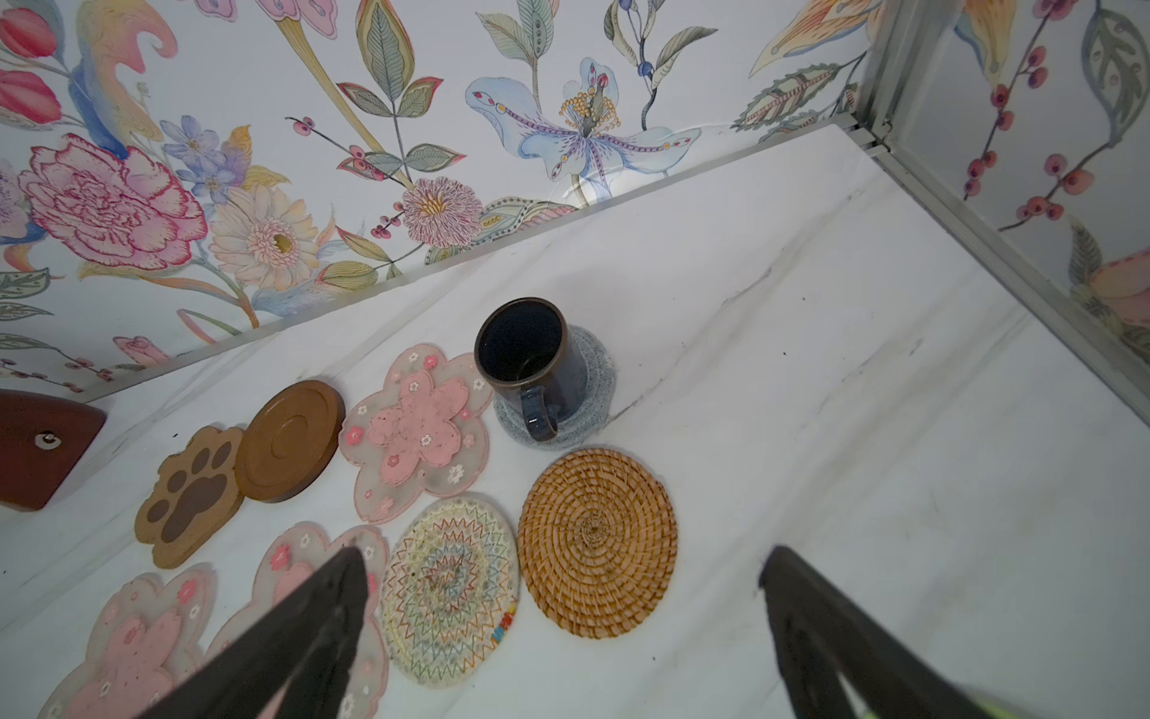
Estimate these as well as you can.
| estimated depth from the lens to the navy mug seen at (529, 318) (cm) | 29 |
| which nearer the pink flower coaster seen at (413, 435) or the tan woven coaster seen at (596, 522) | tan woven coaster |
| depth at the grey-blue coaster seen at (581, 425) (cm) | 31 |
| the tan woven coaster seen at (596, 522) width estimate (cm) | 11 |
